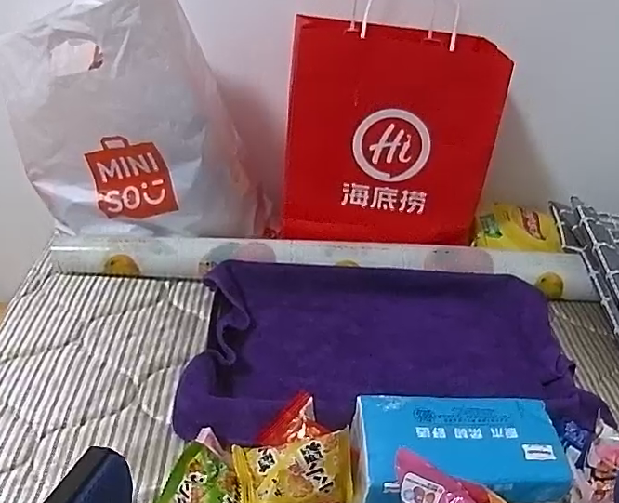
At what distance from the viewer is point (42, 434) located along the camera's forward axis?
431 millimetres

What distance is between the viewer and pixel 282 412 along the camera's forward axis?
43.1cm

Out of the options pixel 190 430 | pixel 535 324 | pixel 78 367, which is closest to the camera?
pixel 190 430

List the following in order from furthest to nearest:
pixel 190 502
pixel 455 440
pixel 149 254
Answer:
pixel 149 254, pixel 455 440, pixel 190 502

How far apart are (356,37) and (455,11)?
0.189 metres

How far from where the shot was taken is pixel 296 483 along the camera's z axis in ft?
1.180

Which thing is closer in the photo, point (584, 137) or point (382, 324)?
point (382, 324)

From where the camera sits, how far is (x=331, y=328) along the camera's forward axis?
577mm

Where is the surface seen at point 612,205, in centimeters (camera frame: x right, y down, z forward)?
(46.3, -7.7, 79.2)

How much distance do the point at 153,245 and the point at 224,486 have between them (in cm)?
32.2

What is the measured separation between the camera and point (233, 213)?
647mm

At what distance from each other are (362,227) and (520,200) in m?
0.274

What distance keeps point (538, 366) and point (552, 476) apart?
0.572 feet

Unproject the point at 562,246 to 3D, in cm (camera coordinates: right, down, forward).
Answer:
(33.8, -0.9, 71.3)

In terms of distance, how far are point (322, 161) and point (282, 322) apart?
0.602 feet

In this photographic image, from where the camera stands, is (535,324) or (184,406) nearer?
(184,406)

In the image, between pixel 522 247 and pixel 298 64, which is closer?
pixel 298 64

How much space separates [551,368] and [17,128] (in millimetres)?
616

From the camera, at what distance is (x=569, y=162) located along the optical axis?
75.8 cm

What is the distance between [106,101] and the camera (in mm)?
528

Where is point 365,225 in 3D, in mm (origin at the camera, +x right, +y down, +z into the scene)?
(66, -31, 669)

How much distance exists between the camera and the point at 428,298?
0.621 metres

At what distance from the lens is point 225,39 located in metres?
0.676
